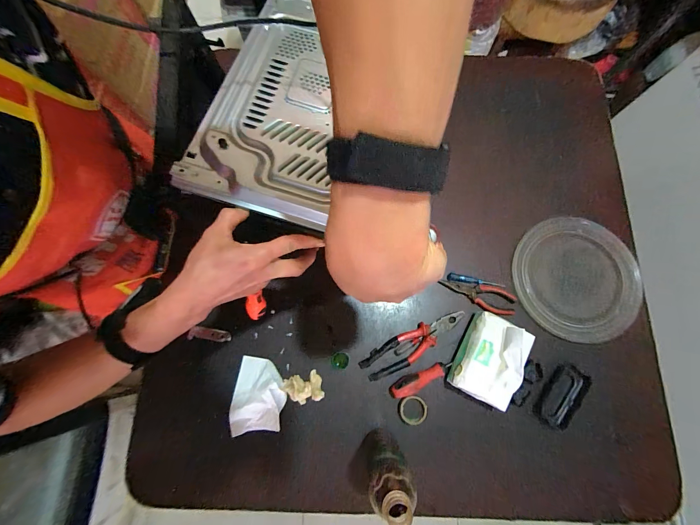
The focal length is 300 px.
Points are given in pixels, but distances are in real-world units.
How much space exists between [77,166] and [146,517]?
5.076ft

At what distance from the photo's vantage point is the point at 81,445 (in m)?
1.006

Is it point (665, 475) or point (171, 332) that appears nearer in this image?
point (171, 332)

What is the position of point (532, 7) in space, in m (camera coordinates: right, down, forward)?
(0.671, -0.937, 1.108)

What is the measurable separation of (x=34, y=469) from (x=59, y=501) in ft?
0.415

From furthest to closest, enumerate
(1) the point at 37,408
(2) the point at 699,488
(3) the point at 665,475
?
(2) the point at 699,488, (3) the point at 665,475, (1) the point at 37,408

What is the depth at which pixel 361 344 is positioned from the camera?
1.877ft

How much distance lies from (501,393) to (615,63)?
6.566ft

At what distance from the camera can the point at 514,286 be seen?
596 mm

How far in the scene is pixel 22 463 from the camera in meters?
0.940

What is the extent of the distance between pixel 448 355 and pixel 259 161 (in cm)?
46.3

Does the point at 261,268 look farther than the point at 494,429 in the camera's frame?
No

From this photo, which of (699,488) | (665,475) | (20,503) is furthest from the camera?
(20,503)

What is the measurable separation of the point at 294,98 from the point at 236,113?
7.7 cm

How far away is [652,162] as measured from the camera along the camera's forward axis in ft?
3.141

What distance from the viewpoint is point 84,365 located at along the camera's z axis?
12.63 inches

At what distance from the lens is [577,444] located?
535mm

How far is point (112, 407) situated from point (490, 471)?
1202 millimetres

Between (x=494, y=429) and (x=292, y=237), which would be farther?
(x=494, y=429)

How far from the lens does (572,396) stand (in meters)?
0.534

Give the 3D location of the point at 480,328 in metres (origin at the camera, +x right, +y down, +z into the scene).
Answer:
(0.224, 0.114, 0.520)

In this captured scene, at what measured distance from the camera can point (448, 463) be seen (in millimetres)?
536

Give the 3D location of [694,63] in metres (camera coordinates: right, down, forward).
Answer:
(0.987, -0.569, 0.865)
